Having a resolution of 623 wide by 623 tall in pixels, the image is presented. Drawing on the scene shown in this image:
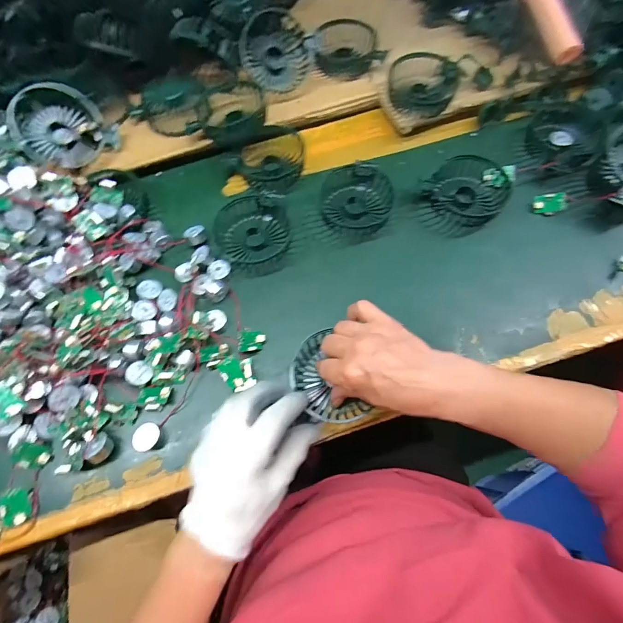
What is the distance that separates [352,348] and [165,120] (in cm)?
40.2

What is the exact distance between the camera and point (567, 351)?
0.365 m

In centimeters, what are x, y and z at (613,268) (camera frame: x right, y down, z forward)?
(34.4, -4.9, 41.0)

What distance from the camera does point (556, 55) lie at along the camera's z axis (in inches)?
17.16

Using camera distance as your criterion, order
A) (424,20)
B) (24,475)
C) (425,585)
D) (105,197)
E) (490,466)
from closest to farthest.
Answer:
(425,585), (24,475), (105,197), (424,20), (490,466)

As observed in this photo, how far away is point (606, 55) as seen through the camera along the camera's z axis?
1.557 feet

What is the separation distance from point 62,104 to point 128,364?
1.119 ft

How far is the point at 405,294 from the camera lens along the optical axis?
482 millimetres

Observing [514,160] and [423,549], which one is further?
[514,160]

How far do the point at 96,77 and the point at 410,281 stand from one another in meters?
0.498

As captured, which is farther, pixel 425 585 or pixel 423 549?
pixel 423 549

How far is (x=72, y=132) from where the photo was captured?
1.430 feet

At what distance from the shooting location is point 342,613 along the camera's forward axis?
23.6 centimetres

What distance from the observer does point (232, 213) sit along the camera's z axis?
1.430ft

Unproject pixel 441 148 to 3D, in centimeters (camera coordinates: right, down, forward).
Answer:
(18.0, -22.6, 49.7)

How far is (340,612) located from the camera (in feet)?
0.777

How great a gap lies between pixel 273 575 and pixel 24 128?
543mm

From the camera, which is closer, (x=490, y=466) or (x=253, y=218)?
(x=253, y=218)

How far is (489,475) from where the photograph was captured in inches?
39.89

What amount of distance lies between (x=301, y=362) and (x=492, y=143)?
1.314ft

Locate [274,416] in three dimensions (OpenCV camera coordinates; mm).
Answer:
(-29, 83, 283)

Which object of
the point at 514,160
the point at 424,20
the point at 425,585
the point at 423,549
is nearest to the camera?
the point at 425,585

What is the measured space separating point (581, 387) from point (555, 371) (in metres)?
1.285
